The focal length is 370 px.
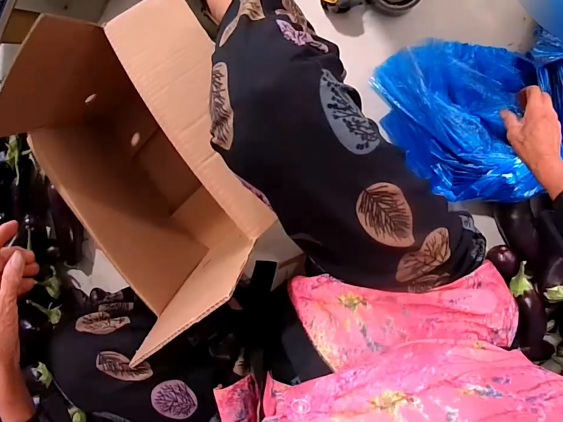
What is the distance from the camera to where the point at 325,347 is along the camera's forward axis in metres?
0.34

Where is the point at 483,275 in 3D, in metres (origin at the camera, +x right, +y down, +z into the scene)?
(0.219, 0.079, 0.360)

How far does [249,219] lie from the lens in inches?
14.39

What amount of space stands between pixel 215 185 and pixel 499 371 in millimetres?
295

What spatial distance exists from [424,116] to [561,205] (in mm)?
261

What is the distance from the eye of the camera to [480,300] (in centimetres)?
33.0

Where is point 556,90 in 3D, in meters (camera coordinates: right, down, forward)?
(0.438, -0.197, 0.447)

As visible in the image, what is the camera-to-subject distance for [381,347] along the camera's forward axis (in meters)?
0.32

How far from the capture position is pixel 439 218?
0.32m

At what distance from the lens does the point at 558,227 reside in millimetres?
347

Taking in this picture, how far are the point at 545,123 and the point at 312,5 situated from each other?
426 mm

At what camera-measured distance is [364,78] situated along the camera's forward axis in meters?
0.58

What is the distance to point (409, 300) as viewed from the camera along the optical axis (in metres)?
0.33

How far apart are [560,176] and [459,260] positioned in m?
0.17

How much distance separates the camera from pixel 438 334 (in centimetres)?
32.1

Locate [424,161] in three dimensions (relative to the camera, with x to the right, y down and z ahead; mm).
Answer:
(240, -83, 582)

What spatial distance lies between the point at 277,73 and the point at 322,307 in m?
0.24

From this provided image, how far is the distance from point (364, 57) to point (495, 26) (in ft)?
0.81
